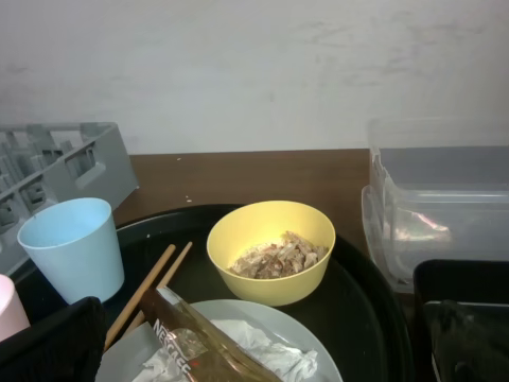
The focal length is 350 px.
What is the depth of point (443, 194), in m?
0.260
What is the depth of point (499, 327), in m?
0.274
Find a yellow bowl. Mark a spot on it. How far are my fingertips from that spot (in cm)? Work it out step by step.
Where the fingertips would meet: at (266, 316), depth ~ 9.5 cm
Yellow bowl: at (257, 223), depth ~ 37.8 cm
Forward = object depth - fingertip depth = 37.8 - 9.5 = 28.3 cm
Right of the fingertips ~ -1.1 cm
Down from the fingertips ~ 0.2 cm
Distance = sqrt(forward**2 + right**2 + down**2) = sqrt(28.3**2 + (-1.1)**2 + 0.2**2) = 28.3 cm
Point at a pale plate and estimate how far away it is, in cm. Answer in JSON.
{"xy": [283, 329], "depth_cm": 27.0}
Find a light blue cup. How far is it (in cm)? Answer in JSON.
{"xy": [71, 255], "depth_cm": 28.3}
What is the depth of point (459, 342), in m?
0.081
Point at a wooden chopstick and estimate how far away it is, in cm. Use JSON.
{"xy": [129, 307], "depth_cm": 31.9}
